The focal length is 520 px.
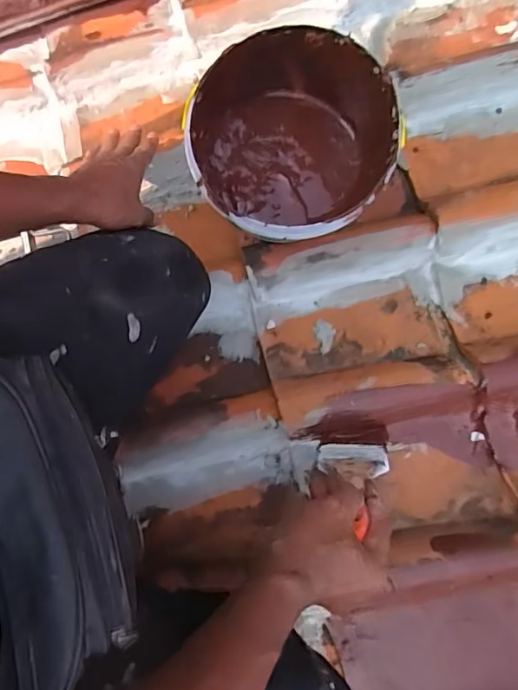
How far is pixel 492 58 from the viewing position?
0.649 meters

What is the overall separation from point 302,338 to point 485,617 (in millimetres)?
360

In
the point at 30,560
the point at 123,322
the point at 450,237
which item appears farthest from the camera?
the point at 450,237

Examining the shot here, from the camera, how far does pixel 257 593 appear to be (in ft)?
1.338

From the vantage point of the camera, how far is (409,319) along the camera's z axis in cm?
67.8

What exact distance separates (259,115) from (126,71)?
26.8 centimetres

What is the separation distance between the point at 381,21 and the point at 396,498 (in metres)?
0.632

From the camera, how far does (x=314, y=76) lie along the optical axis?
22.90 inches

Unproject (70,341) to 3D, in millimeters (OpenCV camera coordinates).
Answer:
(-171, -4, 454)

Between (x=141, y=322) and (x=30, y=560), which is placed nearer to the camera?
(x=30, y=560)

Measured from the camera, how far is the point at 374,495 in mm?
529

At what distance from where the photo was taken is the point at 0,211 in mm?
414

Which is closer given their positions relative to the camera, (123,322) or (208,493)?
(123,322)

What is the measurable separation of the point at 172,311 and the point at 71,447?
0.237 metres

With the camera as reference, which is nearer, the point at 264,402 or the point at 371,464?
the point at 371,464

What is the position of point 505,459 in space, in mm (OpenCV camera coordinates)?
(272, 124, 643)

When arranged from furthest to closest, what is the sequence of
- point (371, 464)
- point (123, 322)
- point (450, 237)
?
point (450, 237)
point (371, 464)
point (123, 322)

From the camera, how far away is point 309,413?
0.630 m

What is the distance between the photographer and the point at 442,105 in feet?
2.197

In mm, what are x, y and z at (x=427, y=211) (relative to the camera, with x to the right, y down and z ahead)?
(207, -170, 659)

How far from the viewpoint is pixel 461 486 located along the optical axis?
650 millimetres

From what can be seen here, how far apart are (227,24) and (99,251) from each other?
431mm

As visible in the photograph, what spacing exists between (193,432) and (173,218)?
0.983 ft
